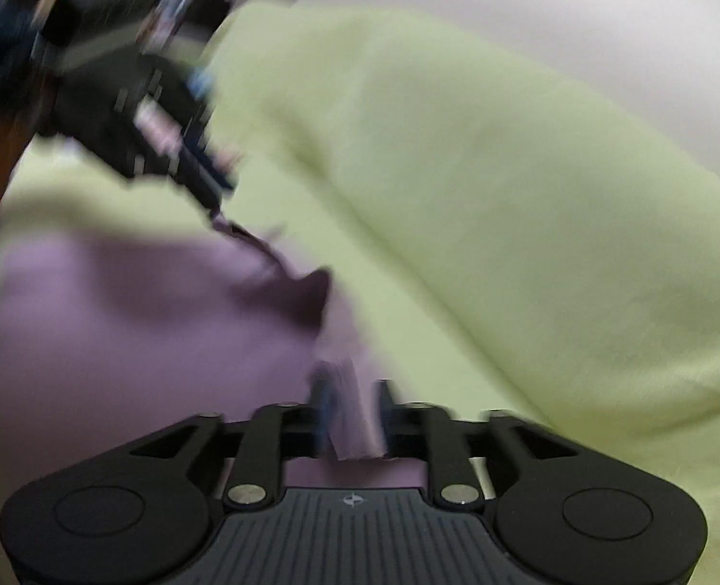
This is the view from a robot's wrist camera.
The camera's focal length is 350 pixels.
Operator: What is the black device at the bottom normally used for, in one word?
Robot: Gripping
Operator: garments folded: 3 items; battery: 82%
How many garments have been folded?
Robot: 3 items
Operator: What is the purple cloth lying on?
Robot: It is lying on a pale green, fabric-covered surface.
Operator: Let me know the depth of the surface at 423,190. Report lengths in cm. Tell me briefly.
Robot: The surface at 423,190 lies at roughly 58 centimeters from the camera.
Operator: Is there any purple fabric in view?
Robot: Yes, there is purple fabric in view.
